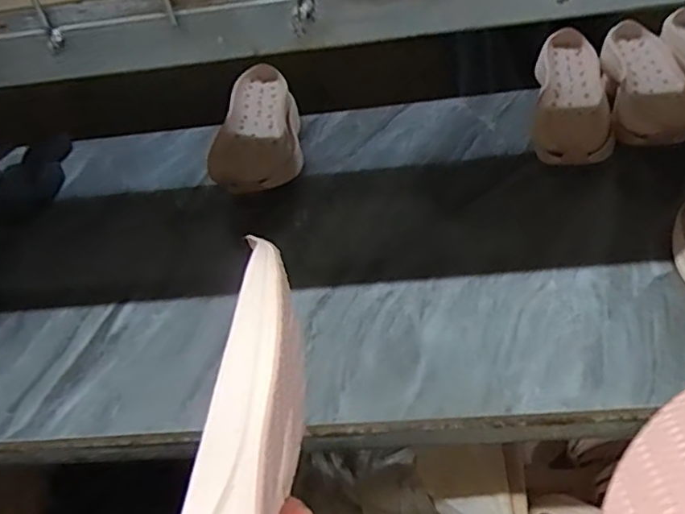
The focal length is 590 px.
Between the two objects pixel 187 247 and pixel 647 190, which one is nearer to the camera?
pixel 647 190

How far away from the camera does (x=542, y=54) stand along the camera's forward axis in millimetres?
892

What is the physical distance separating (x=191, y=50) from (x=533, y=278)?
459mm

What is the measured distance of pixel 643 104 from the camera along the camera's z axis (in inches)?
30.81

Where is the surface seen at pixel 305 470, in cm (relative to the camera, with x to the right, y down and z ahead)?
(-8.0, 46.4, 129.0)

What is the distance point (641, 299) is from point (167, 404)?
49.6 cm

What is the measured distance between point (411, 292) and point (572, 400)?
0.696 ft

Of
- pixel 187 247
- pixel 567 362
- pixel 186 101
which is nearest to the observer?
pixel 567 362

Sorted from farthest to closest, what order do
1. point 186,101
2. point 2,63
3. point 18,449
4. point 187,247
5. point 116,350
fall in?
point 186,101
point 187,247
point 116,350
point 18,449
point 2,63

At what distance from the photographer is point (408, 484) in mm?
1187

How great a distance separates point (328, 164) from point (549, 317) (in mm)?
455

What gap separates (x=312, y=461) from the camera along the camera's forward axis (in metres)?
1.305

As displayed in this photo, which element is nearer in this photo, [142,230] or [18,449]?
[18,449]

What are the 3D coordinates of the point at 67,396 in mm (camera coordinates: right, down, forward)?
(-290, 148, 636)

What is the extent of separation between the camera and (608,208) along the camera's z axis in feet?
2.568

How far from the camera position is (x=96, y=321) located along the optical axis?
72.1 cm

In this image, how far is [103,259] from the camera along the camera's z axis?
3.099ft

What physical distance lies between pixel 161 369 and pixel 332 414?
0.206 m

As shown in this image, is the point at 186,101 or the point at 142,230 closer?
the point at 142,230

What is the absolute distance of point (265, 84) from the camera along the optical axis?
1006mm

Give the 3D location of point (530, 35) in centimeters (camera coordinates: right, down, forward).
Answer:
(40.0, -47.0, 123.6)

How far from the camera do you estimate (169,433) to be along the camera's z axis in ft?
1.894

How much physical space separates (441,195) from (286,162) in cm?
23.5
